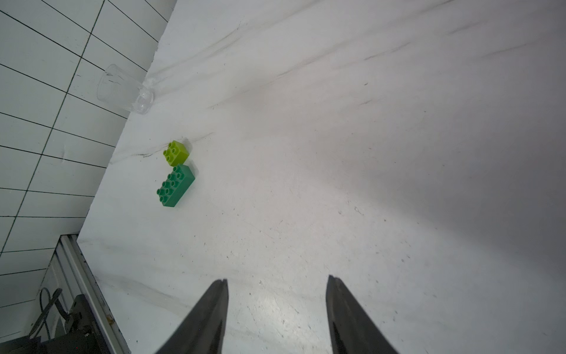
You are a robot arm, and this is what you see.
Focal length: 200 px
Operator: I need the distance between the fingertips and the dark green lego brick at (181, 177). (Unit: mm) Reply in plain English.
Robot: Around 273 mm to the dark green lego brick at (181, 177).
